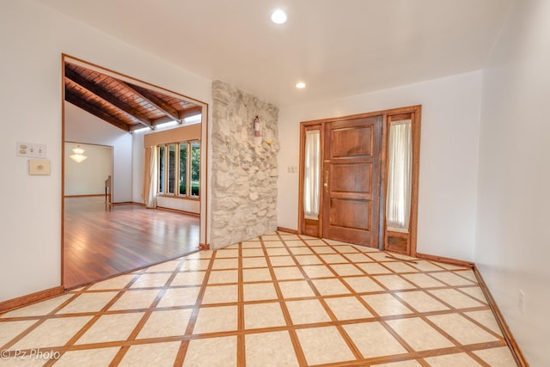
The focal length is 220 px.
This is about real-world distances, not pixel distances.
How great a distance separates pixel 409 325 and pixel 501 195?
51.9 inches

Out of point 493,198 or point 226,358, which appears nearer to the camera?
point 226,358

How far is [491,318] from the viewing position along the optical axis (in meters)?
1.75

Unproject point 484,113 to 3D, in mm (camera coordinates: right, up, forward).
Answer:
(2356, 794, 2531)

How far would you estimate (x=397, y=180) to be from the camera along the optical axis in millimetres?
3266

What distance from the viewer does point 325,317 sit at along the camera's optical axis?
170 centimetres

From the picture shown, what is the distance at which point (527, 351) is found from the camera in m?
1.27

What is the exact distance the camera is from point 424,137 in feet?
10.0

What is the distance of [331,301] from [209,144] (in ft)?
8.19

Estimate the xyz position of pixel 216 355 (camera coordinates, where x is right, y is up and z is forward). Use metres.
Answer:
(-0.34, -1.01, 1.32)

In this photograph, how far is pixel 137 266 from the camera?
258cm

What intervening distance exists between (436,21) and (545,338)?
7.58 ft

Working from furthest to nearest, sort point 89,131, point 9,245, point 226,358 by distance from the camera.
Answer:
point 89,131 > point 9,245 > point 226,358

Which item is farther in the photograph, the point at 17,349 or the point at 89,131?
the point at 89,131

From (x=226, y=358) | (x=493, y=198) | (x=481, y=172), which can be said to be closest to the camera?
(x=226, y=358)

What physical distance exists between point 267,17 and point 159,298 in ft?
8.45

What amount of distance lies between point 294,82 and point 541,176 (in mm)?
2719

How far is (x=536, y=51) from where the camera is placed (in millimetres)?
1351

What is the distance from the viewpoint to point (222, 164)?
128 inches

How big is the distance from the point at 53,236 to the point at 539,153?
3.50 m

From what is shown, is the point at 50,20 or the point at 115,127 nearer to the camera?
the point at 50,20

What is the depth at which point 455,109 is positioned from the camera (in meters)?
2.85

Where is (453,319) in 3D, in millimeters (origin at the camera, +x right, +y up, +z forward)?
(1364, -1039, 1720)
